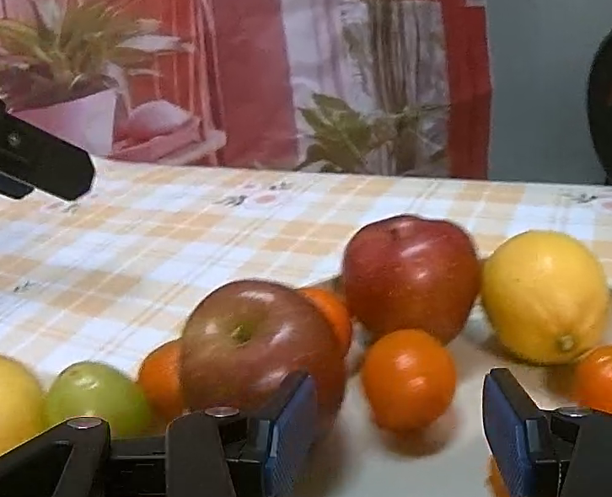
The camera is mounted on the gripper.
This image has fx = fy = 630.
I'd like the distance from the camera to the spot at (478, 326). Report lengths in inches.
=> It's roughly 11.3 in from the lens.
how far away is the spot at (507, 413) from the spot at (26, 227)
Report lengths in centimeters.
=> approx 50.1 cm
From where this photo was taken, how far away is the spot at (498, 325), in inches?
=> I'd say 9.9 in.
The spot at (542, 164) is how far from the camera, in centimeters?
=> 152.9 cm from the camera.
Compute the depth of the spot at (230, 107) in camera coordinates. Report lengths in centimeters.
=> 86.7 cm or so.
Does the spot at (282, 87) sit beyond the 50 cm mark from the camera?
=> Yes
